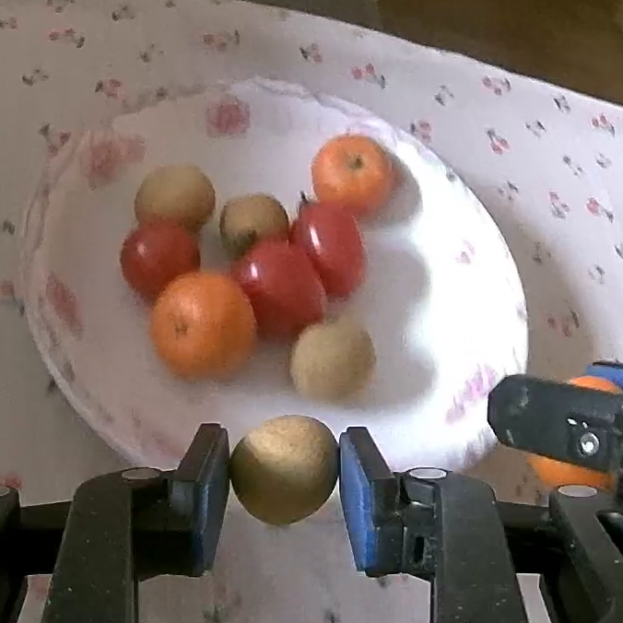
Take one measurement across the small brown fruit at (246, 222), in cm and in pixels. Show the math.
Real size ≈ 2.6 cm
Opposite edges: (220, 234), (283, 208)
Size in pixels = √((283 - 220)² + (234 - 208)²) = 68 px
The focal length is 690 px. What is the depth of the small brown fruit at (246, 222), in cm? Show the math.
Depth = focal length · real size / size in pixels = 690 · 2.6 / 68 = 26.4 cm
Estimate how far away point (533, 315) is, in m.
0.303
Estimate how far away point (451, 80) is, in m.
0.376
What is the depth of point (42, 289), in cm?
21.0
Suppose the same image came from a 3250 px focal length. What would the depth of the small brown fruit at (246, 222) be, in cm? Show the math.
Depth = focal length · real size / size in pixels = 3250 · 2.6 / 68 = 124.3 cm
